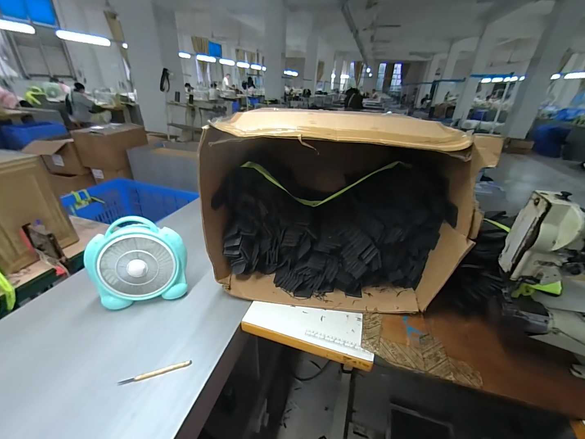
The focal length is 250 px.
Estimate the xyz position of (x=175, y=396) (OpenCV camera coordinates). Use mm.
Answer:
(-244, 369, 523)

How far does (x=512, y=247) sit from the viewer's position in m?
0.510

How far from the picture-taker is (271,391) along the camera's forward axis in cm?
109.4

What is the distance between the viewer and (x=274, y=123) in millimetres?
638

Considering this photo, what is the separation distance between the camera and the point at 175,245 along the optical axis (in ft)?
2.315

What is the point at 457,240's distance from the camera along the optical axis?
62.4 cm

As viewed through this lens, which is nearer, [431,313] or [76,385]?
[76,385]

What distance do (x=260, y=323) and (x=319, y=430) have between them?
763mm

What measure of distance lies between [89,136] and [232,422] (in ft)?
7.480

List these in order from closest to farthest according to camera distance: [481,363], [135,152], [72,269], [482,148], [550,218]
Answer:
[550,218], [482,148], [481,363], [72,269], [135,152]

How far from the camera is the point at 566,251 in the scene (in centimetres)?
44.7

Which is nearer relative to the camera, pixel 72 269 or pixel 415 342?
pixel 415 342

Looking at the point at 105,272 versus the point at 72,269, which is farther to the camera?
the point at 72,269

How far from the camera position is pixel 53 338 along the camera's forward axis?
0.619 meters

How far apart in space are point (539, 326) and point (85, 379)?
3.227 ft

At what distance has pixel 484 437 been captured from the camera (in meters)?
0.980

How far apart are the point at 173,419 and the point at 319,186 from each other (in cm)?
87.0

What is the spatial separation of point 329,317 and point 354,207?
344 mm

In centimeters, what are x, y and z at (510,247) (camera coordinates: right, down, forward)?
(44.9, 5.7, 51.8)

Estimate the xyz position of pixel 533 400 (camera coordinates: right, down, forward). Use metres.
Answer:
(0.530, 0.399, 0.554)

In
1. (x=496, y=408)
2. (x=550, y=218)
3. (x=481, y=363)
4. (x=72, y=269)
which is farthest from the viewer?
(x=496, y=408)

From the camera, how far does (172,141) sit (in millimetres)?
2517

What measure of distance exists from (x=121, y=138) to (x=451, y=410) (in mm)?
2722
